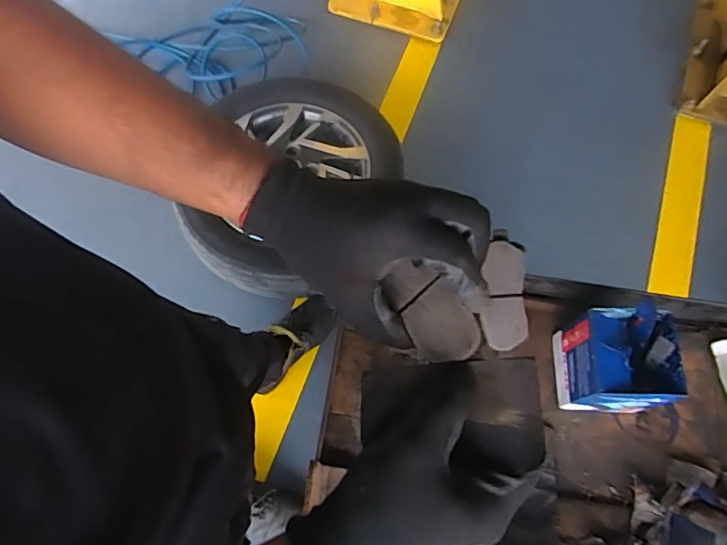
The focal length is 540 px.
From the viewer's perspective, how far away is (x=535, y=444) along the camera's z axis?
0.310m

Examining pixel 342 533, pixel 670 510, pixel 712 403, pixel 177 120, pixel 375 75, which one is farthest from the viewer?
pixel 375 75

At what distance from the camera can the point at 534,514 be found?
1.568 feet

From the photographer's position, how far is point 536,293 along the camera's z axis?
1.848 feet

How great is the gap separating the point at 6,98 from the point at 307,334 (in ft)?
3.394

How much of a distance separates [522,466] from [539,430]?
0.91 inches

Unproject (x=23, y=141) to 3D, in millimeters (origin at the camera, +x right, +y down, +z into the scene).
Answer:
(-217, -84, 343)

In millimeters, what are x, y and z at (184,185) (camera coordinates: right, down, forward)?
(-112, -55, 337)

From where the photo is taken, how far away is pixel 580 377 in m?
0.475

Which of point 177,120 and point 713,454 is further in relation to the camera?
point 713,454

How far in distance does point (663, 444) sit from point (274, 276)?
0.908 metres

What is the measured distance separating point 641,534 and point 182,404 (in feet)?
1.357

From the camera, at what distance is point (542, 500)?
0.485 metres

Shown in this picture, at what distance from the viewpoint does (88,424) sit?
0.935 feet

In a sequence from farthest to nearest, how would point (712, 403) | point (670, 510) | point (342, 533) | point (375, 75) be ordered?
point (375, 75) → point (712, 403) → point (670, 510) → point (342, 533)

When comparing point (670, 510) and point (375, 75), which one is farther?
point (375, 75)

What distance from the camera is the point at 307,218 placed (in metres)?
0.331

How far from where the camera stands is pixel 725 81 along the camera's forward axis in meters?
1.956

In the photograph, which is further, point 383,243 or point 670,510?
point 670,510

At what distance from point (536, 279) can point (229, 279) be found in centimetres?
96.3

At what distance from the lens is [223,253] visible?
1.274 meters

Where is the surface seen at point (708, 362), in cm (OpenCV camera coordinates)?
(35.8, 9.3, 55.5)

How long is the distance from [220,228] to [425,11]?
114.0 cm
